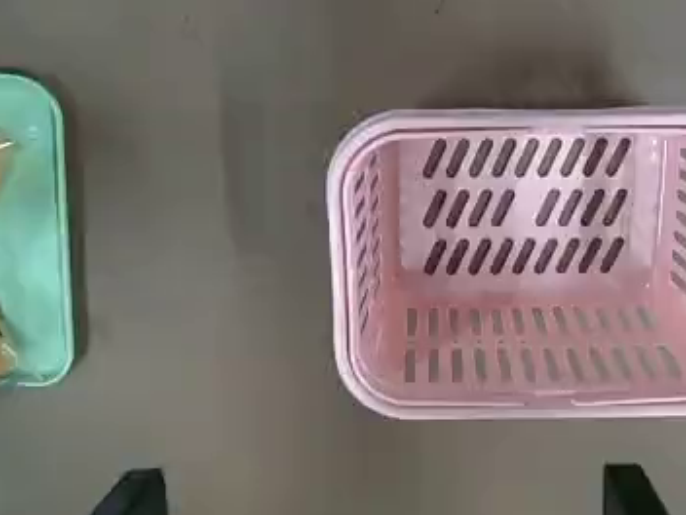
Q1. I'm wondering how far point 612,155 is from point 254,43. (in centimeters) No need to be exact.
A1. 29 centimeters

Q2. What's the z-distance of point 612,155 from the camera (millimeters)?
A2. 570 millimeters

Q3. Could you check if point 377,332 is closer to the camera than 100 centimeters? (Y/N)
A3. Y

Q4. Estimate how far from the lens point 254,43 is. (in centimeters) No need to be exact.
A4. 58 centimeters

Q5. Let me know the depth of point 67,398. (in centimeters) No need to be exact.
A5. 70 centimeters

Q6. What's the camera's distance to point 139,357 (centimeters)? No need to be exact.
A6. 68 centimeters

